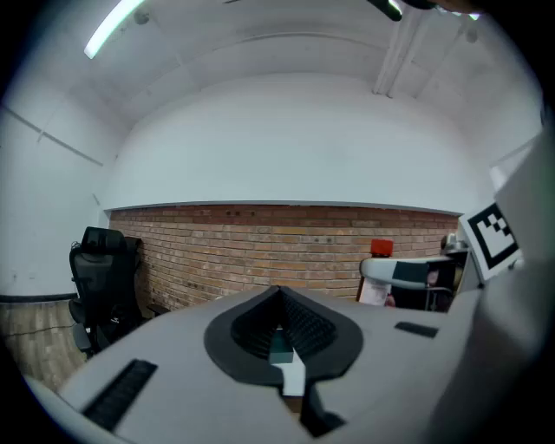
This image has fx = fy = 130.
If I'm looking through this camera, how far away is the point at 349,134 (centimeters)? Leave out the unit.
79.8
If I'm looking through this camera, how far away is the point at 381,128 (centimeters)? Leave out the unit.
77.3
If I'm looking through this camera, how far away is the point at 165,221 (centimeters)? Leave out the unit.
104.9
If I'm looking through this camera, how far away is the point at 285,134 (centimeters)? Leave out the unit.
86.1
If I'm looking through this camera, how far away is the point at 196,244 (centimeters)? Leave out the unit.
96.2
